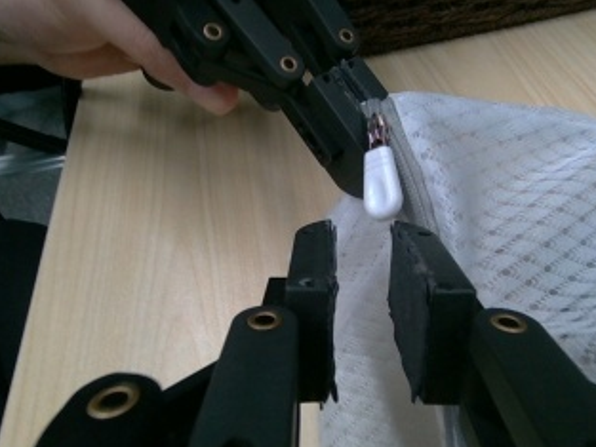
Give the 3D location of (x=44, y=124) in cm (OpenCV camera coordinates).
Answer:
(-78.1, -30.7, 132.0)

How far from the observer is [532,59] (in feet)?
0.76

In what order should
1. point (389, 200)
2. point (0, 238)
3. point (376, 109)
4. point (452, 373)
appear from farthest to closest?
1. point (0, 238)
2. point (376, 109)
3. point (389, 200)
4. point (452, 373)

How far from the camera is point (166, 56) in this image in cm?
15.3

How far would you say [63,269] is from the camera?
7.88 inches

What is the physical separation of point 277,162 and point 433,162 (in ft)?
0.39

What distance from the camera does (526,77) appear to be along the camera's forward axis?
0.22 meters

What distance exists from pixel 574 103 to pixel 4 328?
373mm

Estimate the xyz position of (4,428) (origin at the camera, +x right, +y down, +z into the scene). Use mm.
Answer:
(-110, 77, 161)

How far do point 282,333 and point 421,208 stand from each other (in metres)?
0.06

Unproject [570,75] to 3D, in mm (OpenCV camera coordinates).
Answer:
(150, -82, 219)

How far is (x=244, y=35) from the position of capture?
0.12m

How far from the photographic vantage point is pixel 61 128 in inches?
51.01

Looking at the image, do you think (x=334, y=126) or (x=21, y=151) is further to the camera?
(x=21, y=151)

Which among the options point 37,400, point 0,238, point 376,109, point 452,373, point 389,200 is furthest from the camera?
point 0,238

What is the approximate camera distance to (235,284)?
0.590 ft

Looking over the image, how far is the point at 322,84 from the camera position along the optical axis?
4.84 inches

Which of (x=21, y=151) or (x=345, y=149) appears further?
(x=21, y=151)

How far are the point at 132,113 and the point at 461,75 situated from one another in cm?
20.0

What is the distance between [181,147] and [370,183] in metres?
0.17

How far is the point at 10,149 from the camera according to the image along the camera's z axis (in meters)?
1.31

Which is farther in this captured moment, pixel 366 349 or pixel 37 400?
pixel 37 400

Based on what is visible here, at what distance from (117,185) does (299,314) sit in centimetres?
18.6
